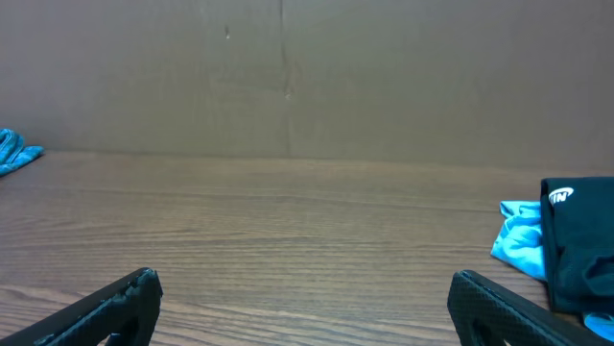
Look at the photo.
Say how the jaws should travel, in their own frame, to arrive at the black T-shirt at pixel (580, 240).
10.3 in right, then 4.3 in down, then 6.7 in forward
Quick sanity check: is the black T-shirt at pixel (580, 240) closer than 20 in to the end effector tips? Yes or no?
yes
